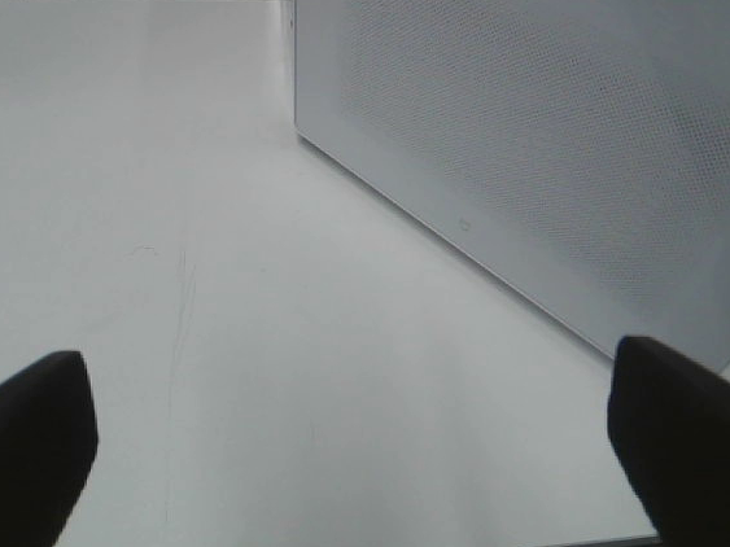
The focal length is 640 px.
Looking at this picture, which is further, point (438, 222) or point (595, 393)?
point (438, 222)

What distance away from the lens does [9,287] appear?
0.44 metres

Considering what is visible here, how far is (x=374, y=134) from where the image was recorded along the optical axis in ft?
1.56

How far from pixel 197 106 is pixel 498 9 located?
328 millimetres

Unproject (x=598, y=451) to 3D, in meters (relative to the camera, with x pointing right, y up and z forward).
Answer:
(0.142, -0.108, 0.403)

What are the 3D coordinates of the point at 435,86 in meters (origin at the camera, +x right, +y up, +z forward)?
(0.045, 0.119, 0.401)

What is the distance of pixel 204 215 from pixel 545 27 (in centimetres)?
29.0

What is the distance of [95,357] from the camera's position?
1.364 feet

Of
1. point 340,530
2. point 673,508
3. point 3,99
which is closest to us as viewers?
point 673,508

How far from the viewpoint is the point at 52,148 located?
20.86 inches

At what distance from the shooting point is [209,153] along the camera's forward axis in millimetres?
540

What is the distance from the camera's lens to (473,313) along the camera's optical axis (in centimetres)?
45.8

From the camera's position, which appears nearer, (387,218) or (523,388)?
(523,388)

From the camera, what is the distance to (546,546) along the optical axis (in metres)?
0.37

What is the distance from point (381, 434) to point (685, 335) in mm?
185

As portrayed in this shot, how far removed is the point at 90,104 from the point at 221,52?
13.9cm

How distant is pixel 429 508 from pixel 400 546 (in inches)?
1.06

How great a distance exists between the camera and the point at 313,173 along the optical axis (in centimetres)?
53.4

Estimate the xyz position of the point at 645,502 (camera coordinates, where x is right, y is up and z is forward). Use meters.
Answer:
(0.048, -0.039, 0.115)

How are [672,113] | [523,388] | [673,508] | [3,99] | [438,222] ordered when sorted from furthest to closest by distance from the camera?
[3,99] > [438,222] > [523,388] > [672,113] > [673,508]

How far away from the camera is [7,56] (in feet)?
1.98

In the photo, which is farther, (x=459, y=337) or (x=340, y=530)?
(x=459, y=337)

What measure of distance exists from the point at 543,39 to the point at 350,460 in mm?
260
